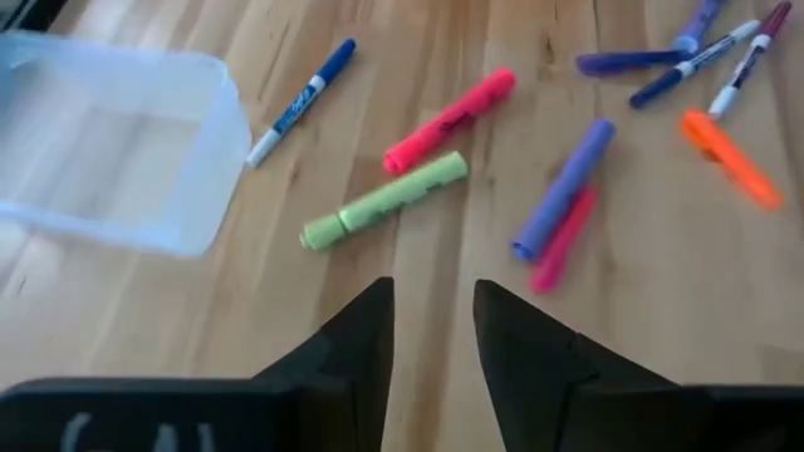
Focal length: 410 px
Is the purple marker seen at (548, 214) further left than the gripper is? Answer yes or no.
no
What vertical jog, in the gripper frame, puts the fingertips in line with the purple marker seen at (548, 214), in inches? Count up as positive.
-1.0
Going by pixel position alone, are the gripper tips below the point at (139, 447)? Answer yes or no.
no
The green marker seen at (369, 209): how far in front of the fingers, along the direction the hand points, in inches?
6.5
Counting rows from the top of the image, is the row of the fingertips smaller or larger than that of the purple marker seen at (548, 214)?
larger
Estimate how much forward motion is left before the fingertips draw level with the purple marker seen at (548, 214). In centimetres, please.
15.7
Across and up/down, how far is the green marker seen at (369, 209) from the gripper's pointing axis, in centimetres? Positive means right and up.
[-3.4, -2.5]
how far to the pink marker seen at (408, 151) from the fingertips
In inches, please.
7.7
